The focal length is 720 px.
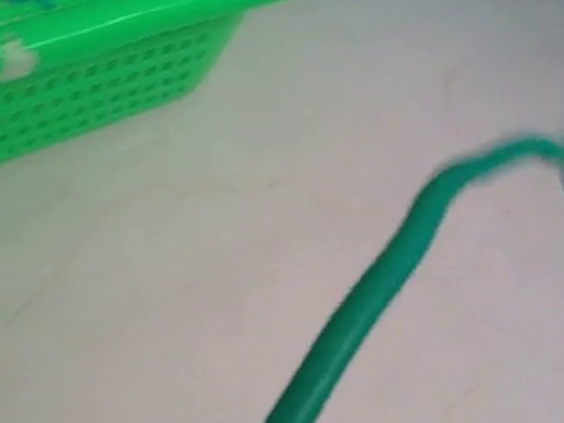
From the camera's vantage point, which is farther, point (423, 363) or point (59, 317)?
point (423, 363)

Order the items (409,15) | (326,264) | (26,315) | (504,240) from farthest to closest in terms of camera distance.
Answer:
1. (409,15)
2. (504,240)
3. (326,264)
4. (26,315)

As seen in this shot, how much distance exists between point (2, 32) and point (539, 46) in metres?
0.311

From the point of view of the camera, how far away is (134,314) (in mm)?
245

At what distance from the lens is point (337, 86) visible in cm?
33.6

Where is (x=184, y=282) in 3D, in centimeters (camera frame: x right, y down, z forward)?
(-3.6, 2.6, 25.8)

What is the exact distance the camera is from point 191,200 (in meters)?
0.277

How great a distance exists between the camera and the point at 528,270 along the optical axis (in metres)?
0.309

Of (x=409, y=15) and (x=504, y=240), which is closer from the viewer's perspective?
(x=504, y=240)

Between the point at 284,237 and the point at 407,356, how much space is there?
0.063m

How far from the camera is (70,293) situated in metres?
0.242

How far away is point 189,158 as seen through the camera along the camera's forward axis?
11.35 inches

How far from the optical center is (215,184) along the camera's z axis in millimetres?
285

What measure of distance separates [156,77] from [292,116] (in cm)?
7.8

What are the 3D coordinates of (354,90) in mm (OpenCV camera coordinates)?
(33, -56, 338)

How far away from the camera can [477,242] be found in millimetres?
309

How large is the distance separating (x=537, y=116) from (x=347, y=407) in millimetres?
190
